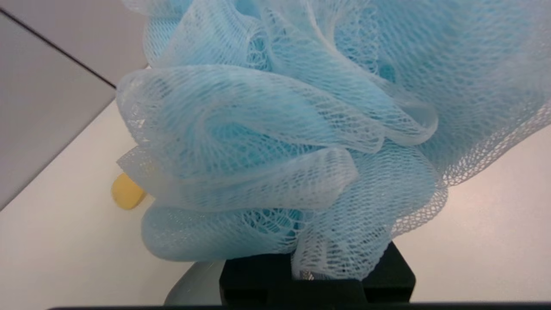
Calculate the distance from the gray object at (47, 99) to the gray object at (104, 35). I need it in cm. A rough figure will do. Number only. 9
